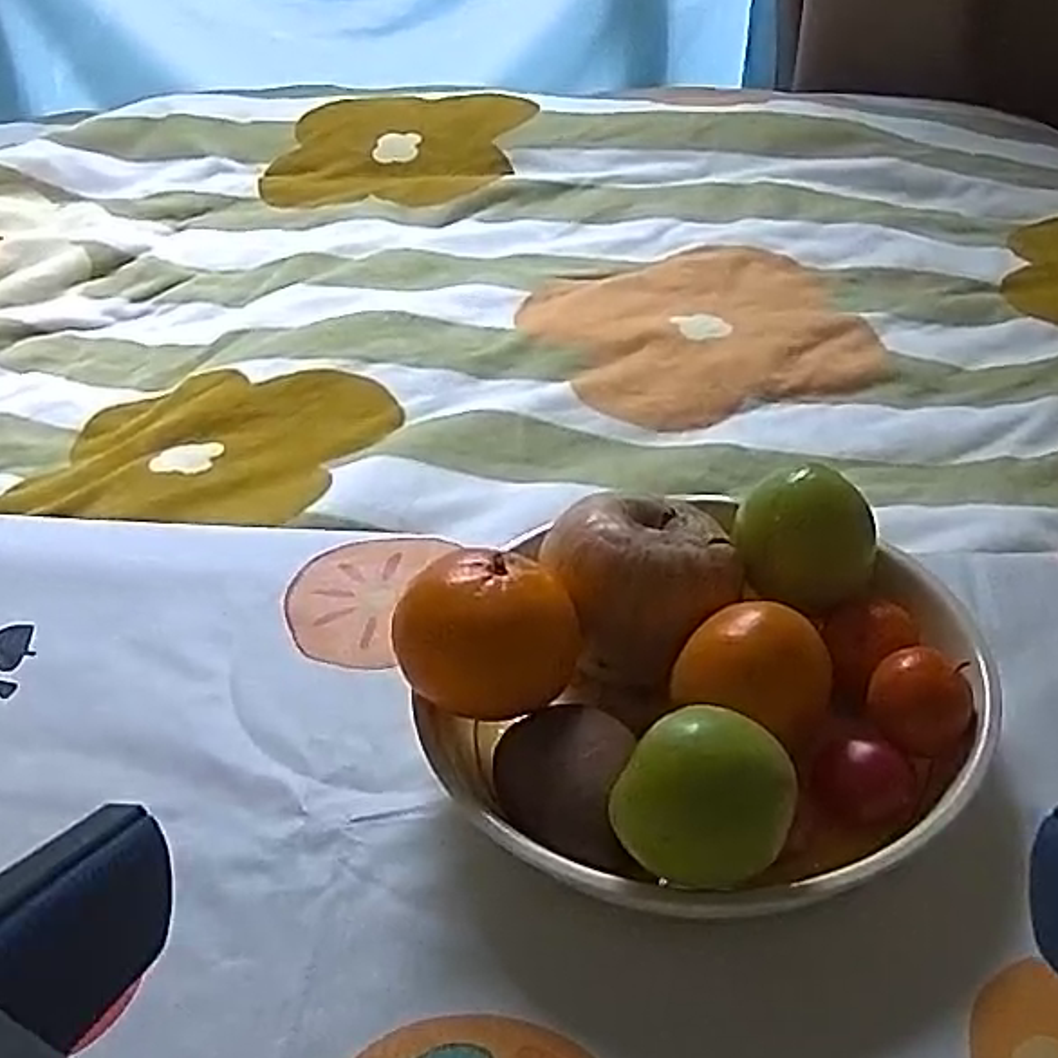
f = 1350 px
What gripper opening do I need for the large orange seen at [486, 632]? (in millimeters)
62 millimeters

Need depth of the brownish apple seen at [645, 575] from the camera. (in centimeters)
44.9 centimeters

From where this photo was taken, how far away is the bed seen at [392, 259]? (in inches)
46.3 inches

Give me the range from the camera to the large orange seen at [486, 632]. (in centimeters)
42.0 centimeters

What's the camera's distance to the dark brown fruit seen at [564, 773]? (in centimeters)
41.1 centimeters

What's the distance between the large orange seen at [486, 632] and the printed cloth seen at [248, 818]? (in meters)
0.113 meters

